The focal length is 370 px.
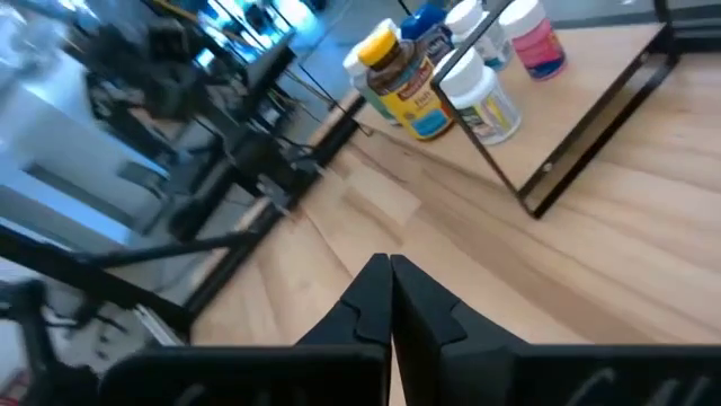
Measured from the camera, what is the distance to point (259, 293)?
2.079 feet

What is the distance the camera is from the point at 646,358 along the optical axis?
0.035 metres

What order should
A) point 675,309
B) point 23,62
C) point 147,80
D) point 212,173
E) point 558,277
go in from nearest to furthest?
1. point 675,309
2. point 558,277
3. point 147,80
4. point 212,173
5. point 23,62

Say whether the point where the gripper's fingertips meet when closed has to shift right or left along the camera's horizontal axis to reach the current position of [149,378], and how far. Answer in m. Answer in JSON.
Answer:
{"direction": "left", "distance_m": 0.031}

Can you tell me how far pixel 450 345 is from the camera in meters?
0.058

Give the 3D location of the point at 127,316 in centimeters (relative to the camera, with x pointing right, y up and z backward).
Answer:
(-46.0, -22.1, -72.6)

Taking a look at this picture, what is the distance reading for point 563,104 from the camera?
13.69 inches

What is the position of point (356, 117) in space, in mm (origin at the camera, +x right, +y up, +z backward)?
(-2, 160, -669)

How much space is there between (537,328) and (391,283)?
263 millimetres

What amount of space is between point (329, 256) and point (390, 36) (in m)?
0.314

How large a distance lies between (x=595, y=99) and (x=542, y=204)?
104 millimetres

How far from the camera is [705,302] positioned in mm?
234

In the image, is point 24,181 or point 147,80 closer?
point 147,80

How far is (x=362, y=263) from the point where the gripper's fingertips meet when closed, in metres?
0.388

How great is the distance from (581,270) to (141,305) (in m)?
0.729

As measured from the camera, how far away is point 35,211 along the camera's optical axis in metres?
3.723

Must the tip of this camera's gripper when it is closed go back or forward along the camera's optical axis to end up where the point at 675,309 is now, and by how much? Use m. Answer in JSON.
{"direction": "forward", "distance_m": 0.132}

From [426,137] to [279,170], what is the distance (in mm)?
351

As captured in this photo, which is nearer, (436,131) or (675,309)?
(675,309)

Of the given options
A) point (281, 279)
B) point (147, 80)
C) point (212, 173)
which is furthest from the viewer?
point (212, 173)

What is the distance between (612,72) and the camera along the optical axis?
33.0cm

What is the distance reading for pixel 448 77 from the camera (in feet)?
1.092

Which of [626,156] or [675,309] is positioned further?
[626,156]

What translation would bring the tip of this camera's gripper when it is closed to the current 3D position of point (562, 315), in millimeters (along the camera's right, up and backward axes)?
(151, -68, -177)

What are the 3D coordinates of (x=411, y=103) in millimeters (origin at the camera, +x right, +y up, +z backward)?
(62, 118, -420)

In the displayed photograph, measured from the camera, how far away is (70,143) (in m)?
3.736

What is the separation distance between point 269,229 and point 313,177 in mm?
141
